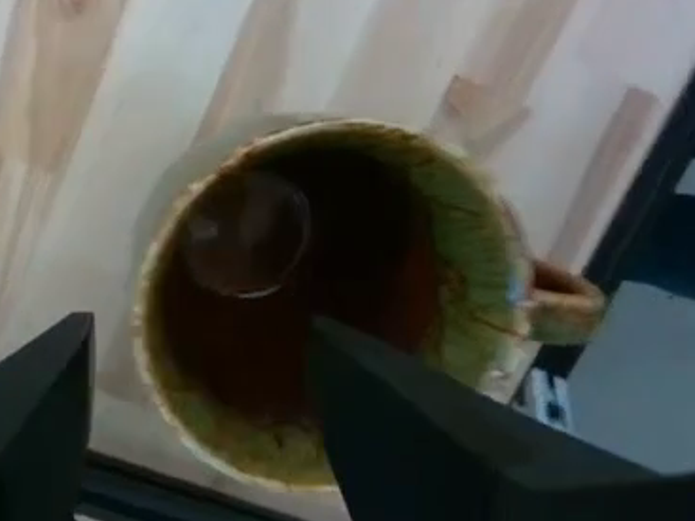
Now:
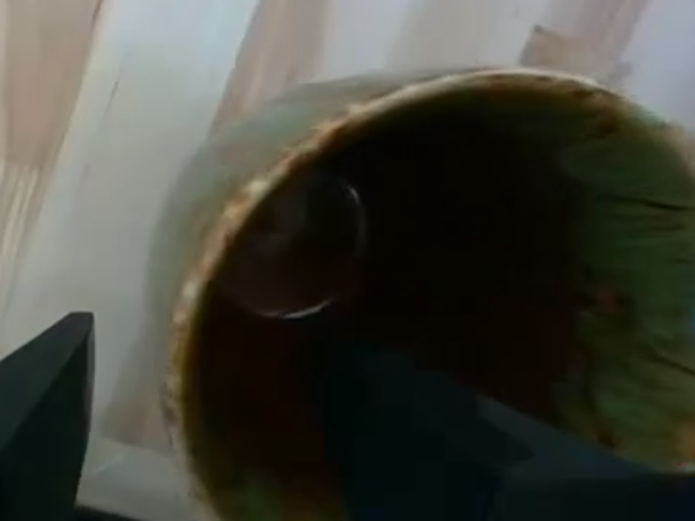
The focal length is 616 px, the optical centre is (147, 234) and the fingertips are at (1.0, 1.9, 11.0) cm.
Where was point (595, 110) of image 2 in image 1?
[416, 148]
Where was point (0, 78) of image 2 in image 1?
[28, 99]
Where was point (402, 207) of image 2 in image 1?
[334, 210]
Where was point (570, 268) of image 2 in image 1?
[434, 256]
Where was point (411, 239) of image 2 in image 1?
[340, 235]
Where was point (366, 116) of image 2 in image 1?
[265, 145]
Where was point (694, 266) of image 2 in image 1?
[494, 254]
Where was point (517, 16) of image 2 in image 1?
[440, 66]
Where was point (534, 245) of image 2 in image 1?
[412, 240]
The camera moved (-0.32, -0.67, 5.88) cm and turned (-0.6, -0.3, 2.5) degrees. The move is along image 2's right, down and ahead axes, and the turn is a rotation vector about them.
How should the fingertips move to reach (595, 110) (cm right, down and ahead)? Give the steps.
In image 1: (416, 148)
Lens distortion: small
Without the rotation = (416, 148) rotated by (0.6, 0.3, -2.5) degrees = (416, 129)
Shift in x = 416 − 595 = -179 px
Pixels from centre = 416 − 147 = 269 px
Depth = (focal length × move right − pixels from centre × move ahead) ÷ shift = (616 × (-0.32) − 269 × 5.88) ÷ (-179) = (-197.12 − 1581.72) ÷ (-179) = -1778.84 ÷ (-179) = 9.9 cm
Right of the camera = (x − centre x) × depth ÷ focal length = (595 − 147) × 9.9 ÷ 616 = 7.2 cm
Down from the camera = (y − centre y) × depth ÷ focal length = (110 − 234) × 9.9 ÷ 616 = -2.0 cm
From the fingertips = (right, down, depth) − fingertips = (7.2, -2.0, 9.9) − (1.0, 1.9, 11.0) = (6.2, -3.9, -1.1) cm
Between the fingers? no
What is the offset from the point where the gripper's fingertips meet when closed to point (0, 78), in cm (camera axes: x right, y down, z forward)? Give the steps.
In image 1: (28, 99)
Lens distortion: small
Without the rotation = (28, 99) rotated by (0.6, 0.3, -2.5) degrees = (25, 98)
Shift in x = 25 − 0 = 25 px
Pixels from centre = 25 − 147 = -122 px
Depth = (focal length × move right − pixels from centre × move ahead) ÷ shift = (616 × (-0.32) − (-122) × 5.88) ÷ 25 = (-197.12 − (-717.36)) ÷ 25 = 520.24 ÷ 25 = 20.8 cm
Right of the camera = (x − centre x) × depth ÷ focal length = (0 − 147) × 20.8 ÷ 616 = -5.0 cm
Down from the camera = (y − centre y) × depth ÷ focal length = (78 − 234) × 20.8 ÷ 616 = -5.3 cm
From the fingertips = (right, down, depth) − fingertips = (-5.0, -5.3, 20.8) − (1.0, 1.9, 11.0) = (-6.0, -7.2, 9.8) cm
Between the fingers? no
